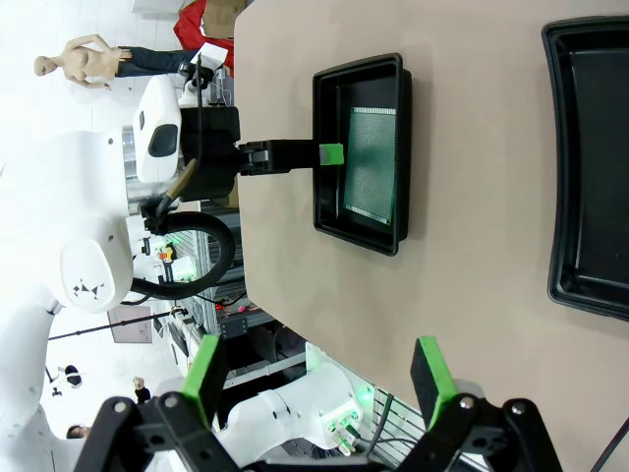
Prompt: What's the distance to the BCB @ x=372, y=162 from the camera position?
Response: 36.8 cm

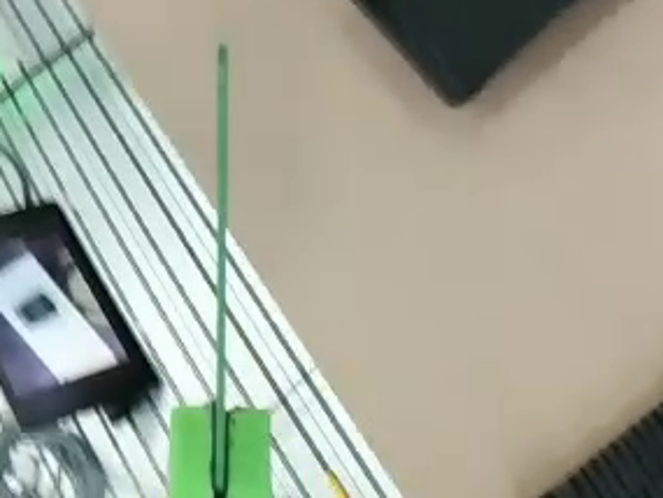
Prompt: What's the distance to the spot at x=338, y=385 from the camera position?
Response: 57.6 cm

